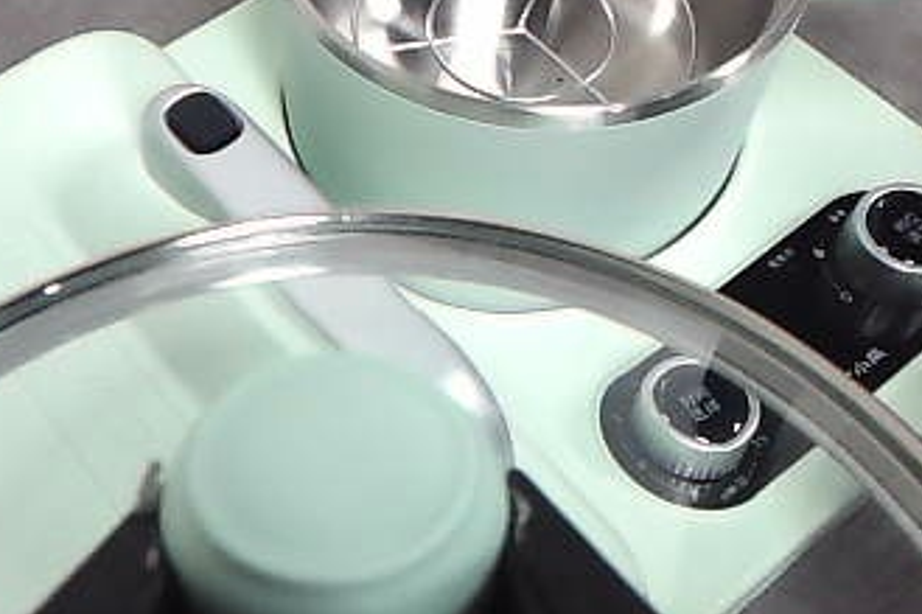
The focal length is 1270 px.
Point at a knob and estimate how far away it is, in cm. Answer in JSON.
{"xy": [693, 419], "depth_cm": 34.4}
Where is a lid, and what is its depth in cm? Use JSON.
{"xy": [194, 578], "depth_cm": 9.8}
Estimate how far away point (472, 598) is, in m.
0.098
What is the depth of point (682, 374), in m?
0.351
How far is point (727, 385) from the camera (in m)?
0.343
